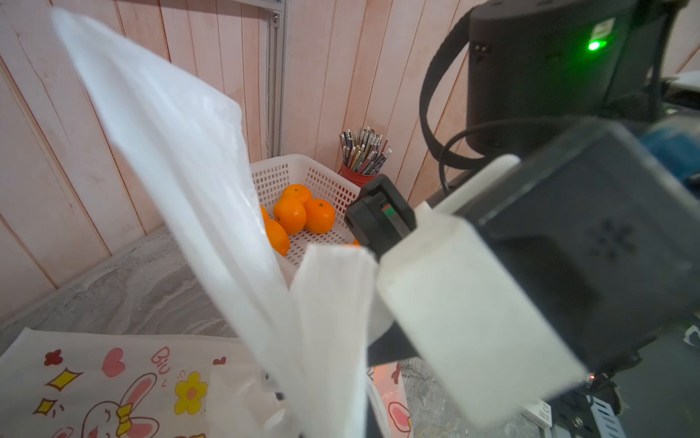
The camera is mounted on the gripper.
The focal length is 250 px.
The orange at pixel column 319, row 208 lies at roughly fifty-two centimetres from the camera.
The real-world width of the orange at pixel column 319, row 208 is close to six centimetres.
